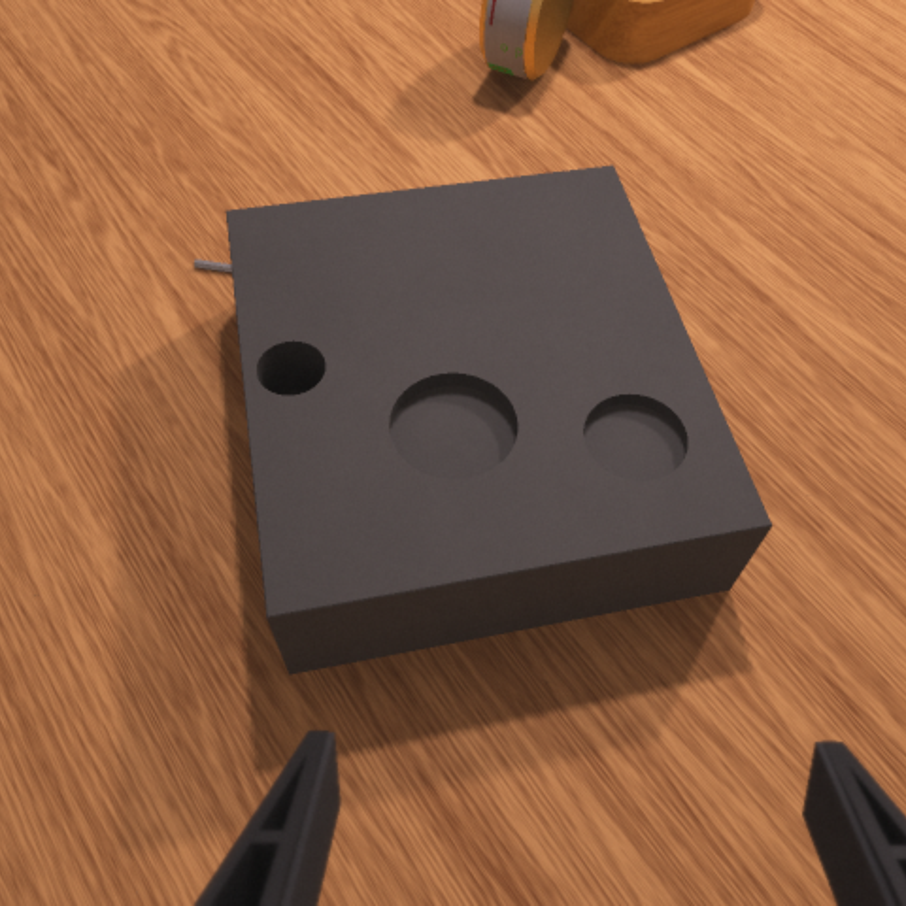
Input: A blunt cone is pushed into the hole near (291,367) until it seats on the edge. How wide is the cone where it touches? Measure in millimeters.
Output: 28mm
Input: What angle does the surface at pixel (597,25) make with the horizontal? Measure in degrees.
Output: 90°
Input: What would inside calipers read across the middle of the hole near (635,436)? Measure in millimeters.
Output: 42mm
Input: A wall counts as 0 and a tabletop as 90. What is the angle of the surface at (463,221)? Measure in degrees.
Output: 90°
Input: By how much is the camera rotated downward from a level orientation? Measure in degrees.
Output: 57°
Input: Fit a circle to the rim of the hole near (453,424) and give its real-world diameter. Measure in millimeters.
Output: 51mm
